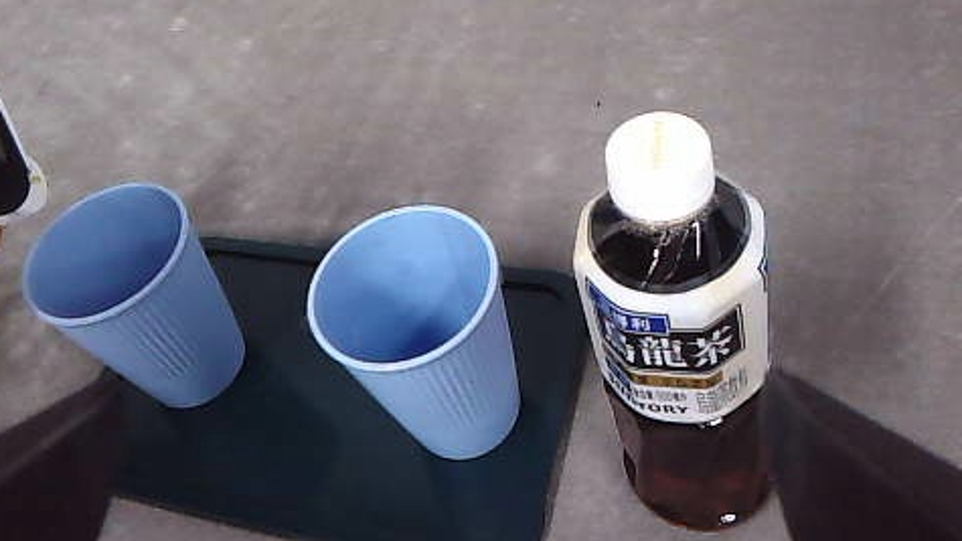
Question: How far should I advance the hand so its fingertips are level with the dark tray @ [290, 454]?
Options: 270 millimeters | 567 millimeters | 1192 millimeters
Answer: 270 millimeters

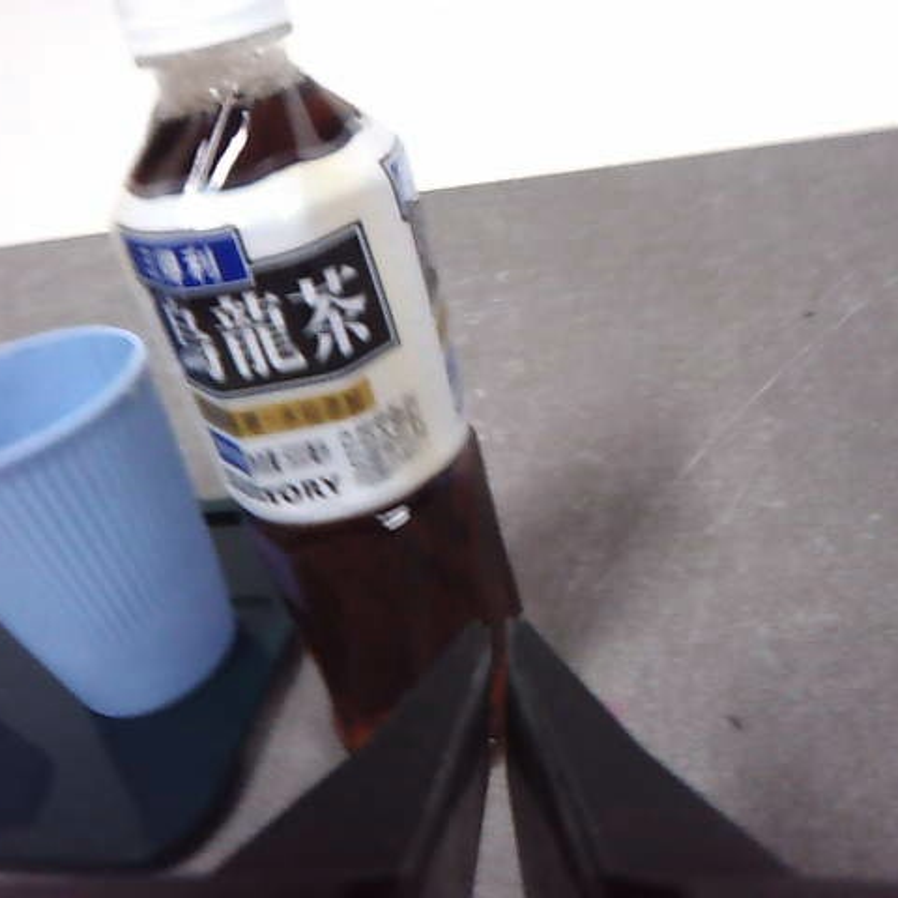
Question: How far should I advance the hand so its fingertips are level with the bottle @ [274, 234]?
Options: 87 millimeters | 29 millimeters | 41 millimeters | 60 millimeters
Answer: 60 millimeters

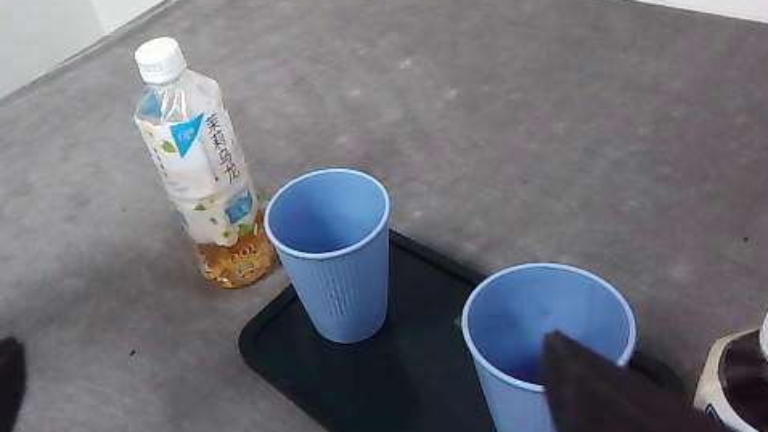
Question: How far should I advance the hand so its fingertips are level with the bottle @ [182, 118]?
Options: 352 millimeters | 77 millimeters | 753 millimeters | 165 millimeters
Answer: 352 millimeters

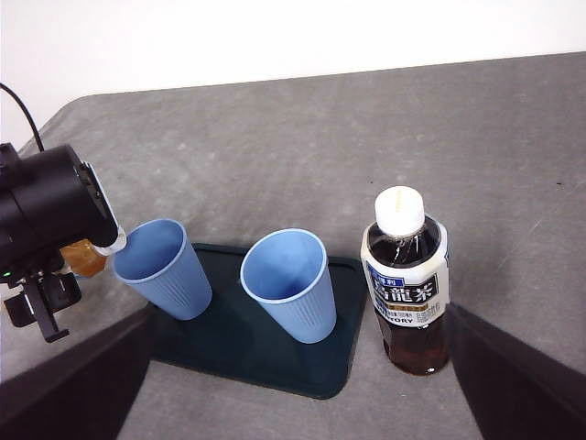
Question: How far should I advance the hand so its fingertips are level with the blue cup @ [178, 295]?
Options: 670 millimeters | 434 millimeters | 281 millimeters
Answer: 281 millimeters

